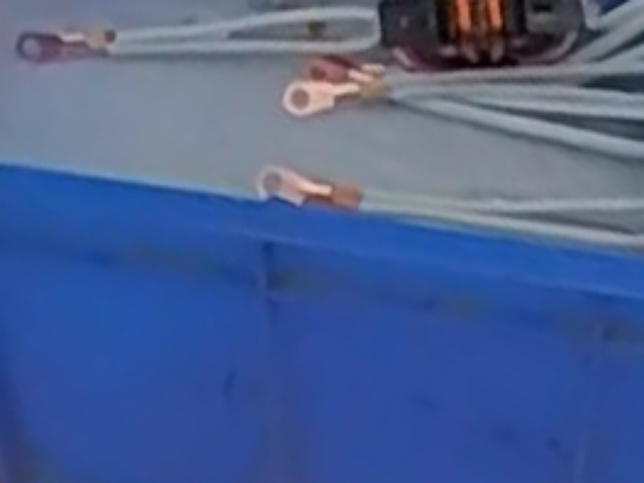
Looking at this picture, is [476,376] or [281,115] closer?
[476,376]

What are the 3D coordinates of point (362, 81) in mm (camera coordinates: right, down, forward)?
(22, -88, 927)

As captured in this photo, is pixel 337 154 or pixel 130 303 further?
pixel 337 154

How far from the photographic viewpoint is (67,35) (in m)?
0.961

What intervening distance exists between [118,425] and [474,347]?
16.2cm

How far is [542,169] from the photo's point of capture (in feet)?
2.879

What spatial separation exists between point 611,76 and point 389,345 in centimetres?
32.1

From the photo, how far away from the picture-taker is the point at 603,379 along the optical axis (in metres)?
0.606

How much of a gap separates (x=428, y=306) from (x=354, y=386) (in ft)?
0.191

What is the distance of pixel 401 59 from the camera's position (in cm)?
91.3

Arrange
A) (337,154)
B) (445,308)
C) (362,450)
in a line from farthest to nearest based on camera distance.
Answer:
1. (337,154)
2. (362,450)
3. (445,308)

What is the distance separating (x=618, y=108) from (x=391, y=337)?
0.309 m

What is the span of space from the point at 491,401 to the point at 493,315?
0.047 metres

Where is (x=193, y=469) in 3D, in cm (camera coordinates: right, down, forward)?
(-5.3, 9.4, 70.0)

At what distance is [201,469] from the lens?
0.699 m

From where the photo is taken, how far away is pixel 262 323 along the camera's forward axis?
0.629 metres

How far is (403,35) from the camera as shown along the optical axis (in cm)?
88.1

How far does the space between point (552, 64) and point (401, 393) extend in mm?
309

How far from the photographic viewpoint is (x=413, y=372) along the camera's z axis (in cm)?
63.0

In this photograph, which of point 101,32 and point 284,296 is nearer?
point 284,296

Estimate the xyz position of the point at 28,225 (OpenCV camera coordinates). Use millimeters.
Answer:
(-109, -6, 623)

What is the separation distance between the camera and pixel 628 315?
57.5 centimetres

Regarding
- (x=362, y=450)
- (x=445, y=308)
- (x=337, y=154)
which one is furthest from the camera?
(x=337, y=154)
